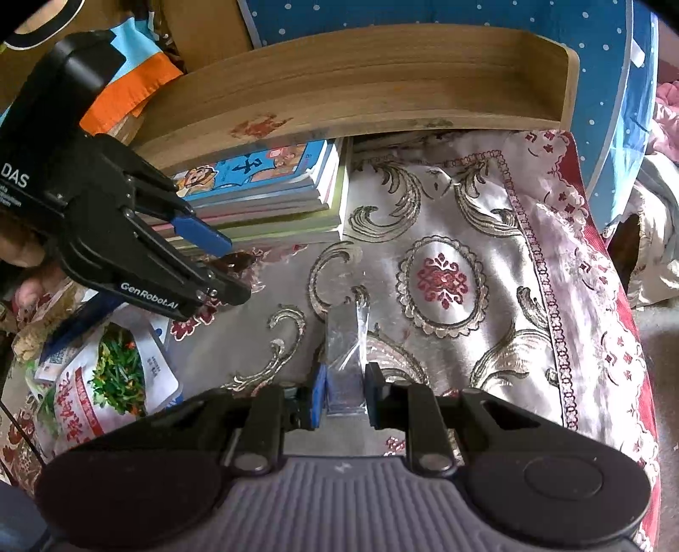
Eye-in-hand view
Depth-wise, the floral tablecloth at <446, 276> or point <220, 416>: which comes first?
point <220, 416>

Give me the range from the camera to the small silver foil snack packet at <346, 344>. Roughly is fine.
15 cm

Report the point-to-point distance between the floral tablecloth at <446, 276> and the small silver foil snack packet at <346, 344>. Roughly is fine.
10 cm

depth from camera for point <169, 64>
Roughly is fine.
24 cm

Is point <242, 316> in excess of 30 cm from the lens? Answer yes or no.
no

